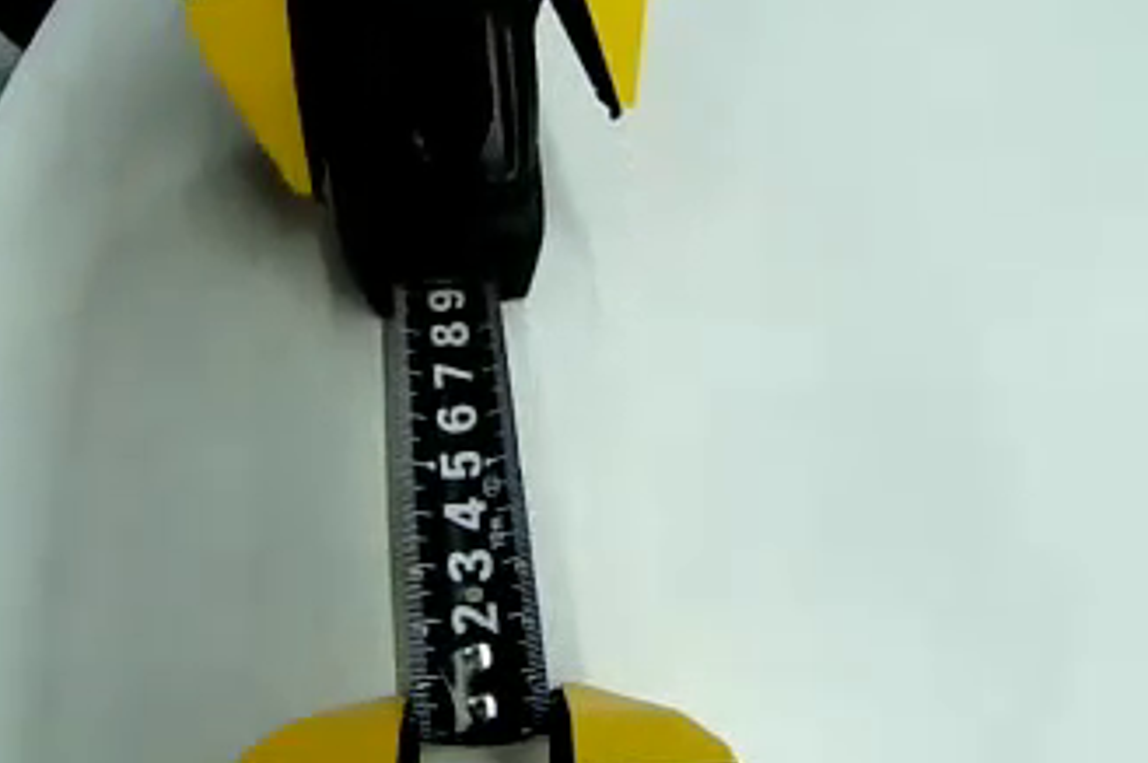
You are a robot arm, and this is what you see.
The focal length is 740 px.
[request] What's the camera's distance to the tape measure in cm? A rough figure will do. Answer in JSON.
[reply] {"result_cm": 12}
[request] Can you tell whether the tape measure is broader than 5 cm? Answer in JSON.
[reply] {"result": false}
